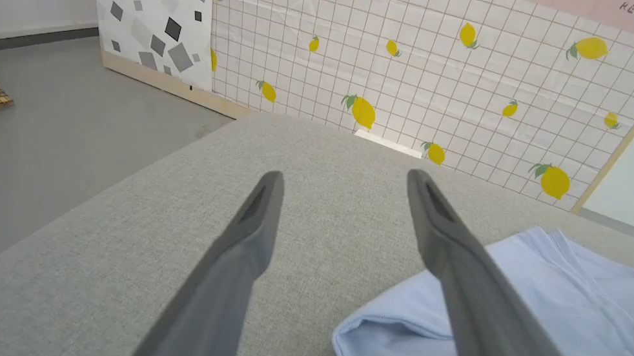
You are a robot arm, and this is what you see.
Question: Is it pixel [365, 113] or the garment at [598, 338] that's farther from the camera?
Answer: pixel [365, 113]

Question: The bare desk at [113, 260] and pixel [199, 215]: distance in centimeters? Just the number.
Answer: 7.3

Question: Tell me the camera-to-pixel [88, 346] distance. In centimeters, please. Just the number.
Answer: 19.7

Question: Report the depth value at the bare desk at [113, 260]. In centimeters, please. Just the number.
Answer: 24.5

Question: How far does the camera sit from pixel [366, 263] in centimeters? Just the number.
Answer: 27.0

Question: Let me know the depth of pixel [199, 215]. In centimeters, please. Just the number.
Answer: 29.2

